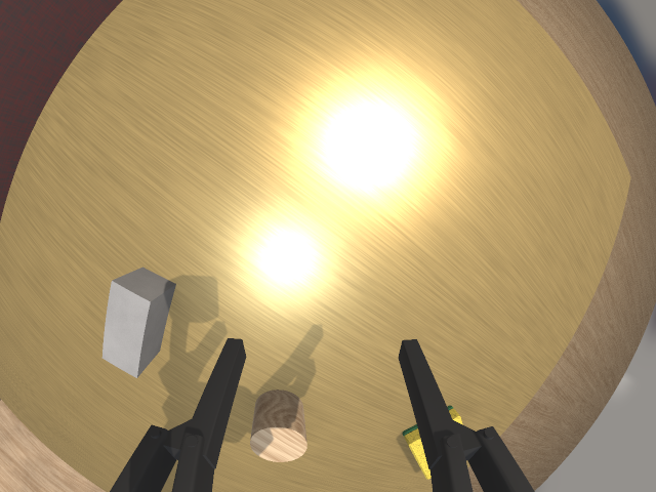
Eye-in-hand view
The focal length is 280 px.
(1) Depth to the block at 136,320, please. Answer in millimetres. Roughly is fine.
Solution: About 162 millimeters.
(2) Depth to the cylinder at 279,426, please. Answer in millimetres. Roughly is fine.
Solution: About 185 millimeters.
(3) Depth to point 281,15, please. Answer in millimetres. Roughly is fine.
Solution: About 191 millimeters.
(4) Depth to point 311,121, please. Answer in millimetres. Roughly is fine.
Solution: About 210 millimeters.
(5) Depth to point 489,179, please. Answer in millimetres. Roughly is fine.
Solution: About 238 millimeters.
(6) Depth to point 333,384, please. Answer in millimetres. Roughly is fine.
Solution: About 243 millimeters.
